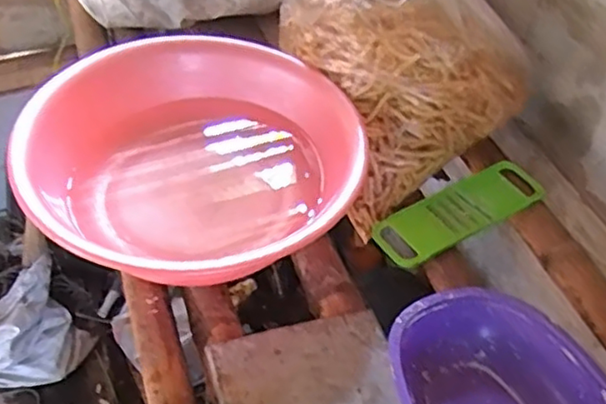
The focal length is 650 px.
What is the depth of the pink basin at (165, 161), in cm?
81.6
